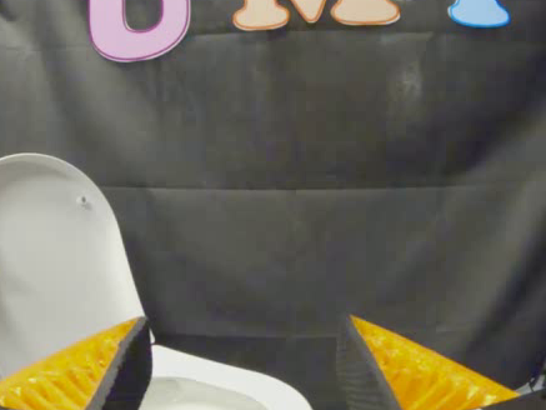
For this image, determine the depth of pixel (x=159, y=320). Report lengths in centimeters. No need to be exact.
92
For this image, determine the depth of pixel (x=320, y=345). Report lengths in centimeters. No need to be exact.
90
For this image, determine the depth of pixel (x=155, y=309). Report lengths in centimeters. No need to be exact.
92
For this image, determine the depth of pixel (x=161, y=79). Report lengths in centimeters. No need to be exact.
83
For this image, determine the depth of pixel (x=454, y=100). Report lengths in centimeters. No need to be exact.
77
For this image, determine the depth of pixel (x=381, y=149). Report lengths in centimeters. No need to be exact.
81
